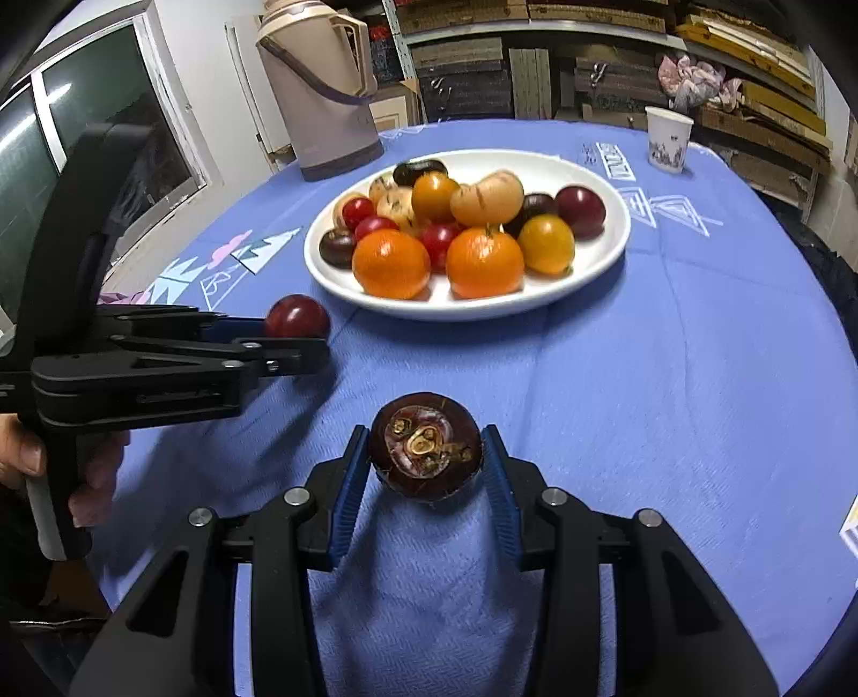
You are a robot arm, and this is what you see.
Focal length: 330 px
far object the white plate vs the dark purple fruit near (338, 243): The white plate.
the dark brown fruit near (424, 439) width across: 39 millimetres.
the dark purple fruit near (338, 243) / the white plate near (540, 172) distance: 212 millimetres.
